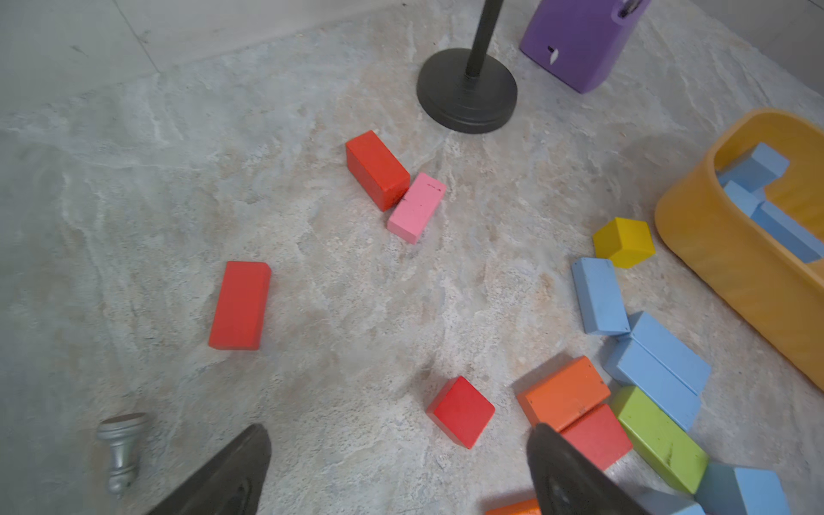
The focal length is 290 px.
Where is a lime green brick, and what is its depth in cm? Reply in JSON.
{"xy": [674, 455], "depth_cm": 19.0}
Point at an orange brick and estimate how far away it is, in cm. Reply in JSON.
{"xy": [573, 390], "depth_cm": 19.9}
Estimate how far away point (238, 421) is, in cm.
18.8
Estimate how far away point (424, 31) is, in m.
0.354
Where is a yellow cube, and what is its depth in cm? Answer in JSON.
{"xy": [622, 240], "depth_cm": 23.3}
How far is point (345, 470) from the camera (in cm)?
18.3
